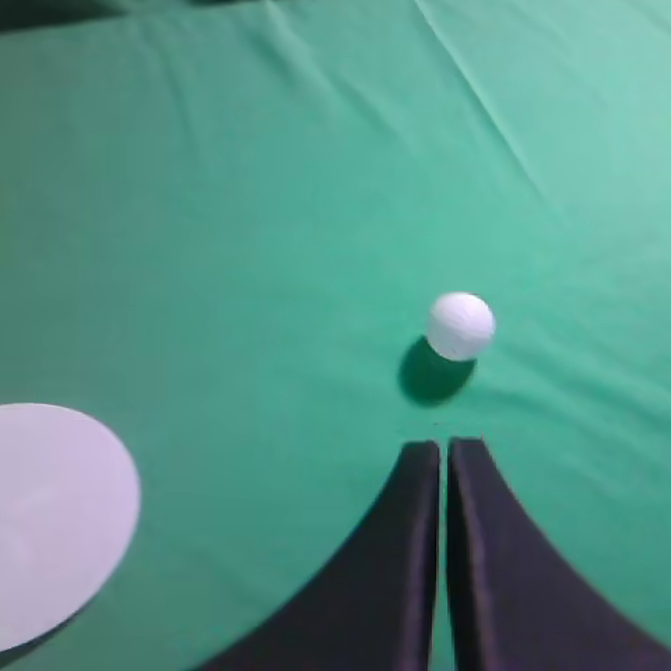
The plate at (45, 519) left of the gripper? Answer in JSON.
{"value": true}
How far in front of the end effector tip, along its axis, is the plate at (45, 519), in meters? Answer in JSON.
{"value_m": 0.173}
